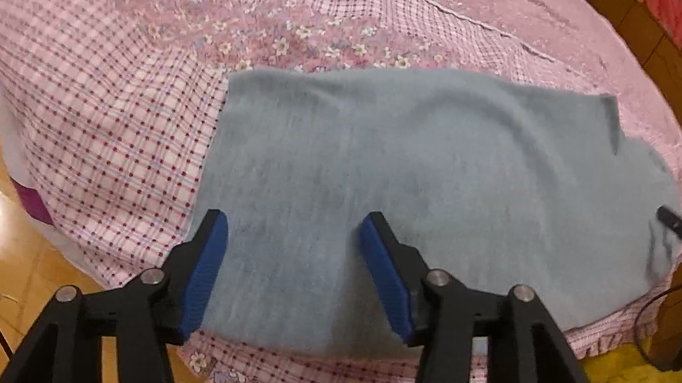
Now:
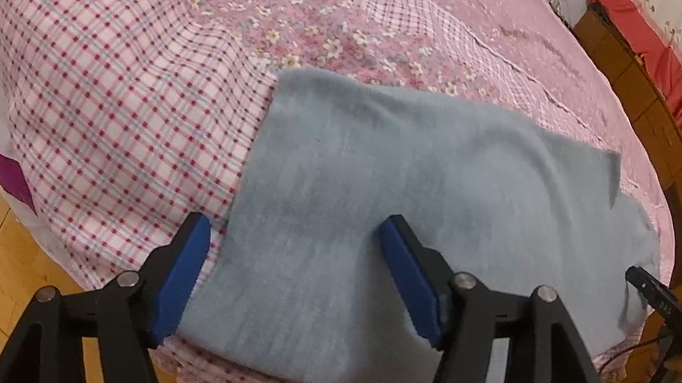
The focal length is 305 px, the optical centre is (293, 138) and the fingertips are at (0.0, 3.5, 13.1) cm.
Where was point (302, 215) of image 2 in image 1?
[253, 195]
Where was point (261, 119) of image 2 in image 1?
[218, 119]
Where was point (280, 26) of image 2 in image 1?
[232, 37]
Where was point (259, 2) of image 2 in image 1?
[215, 18]
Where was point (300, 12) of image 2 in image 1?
[252, 19]
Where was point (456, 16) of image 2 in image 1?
out of view
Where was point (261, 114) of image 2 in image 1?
[219, 115]
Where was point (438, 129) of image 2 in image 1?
[378, 102]
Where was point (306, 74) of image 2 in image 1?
[251, 75]
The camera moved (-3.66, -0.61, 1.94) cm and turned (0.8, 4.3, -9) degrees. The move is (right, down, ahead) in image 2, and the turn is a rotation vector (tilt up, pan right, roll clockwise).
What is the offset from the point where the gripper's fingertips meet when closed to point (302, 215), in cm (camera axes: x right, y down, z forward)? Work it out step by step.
In image 1: (253, 195)
Lens distortion: small
Corrected for the turn = (253, 195) rotated by (-0.8, -4.3, 9) degrees = (220, 191)
Disparity in x = 220 - 302 = -82 px
Pixels from centre = 220 - 293 = -73 px
Depth = (focal length × move right - pixels from centre × move ahead) / disparity = (305 × (-3.66) - (-73) × 1.94) / (-82) = (-1116.3 - (-141.62)) / (-82) = -974.68 / (-82) = 11.9 cm
Right of the camera = (x - centre x) × depth / focal length = (302 - 293) × 11.9 / 305 = 0.4 cm
Down from the camera = (y - centre y) × depth / focal length = (215 - 138) × 11.9 / 305 = 3.0 cm
From the fingertips = (right, down, depth) - fingertips = (0.4, 3.0, 11.9) - (0.0, 3.5, 13.1) = (0.4, -0.5, -1.2) cm
Between the fingers? yes
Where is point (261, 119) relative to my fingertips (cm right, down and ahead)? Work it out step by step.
In image 1: (218, 119)
Lens distortion: small
Corrected for the turn = (218, 119) rotated by (-0.8, -4.3, 9) degrees = (197, 109)
Disparity in x = 197 - 261 = -64 px
Pixels from centre = 197 - 293 = -96 px
Depth = (focal length × move right - pixels from centre × move ahead) / disparity = (305 × (-3.66) - (-96) × 1.94) / (-64) = (-1116.3 - (-186.24)) / (-64) = -930.06 / (-64) = 14.5 cm
Right of the camera = (x - centre x) × depth / focal length = (261 - 293) × 14.5 / 305 = -1.5 cm
Down from the camera = (y - centre y) × depth / focal length = (119 - 138) × 14.5 / 305 = -0.9 cm
From the fingertips = (right, down, depth) - fingertips = (-1.5, -0.9, 14.5) - (0.0, 3.5, 13.1) = (-1.5, -4.4, 1.4) cm
Between the fingers? no
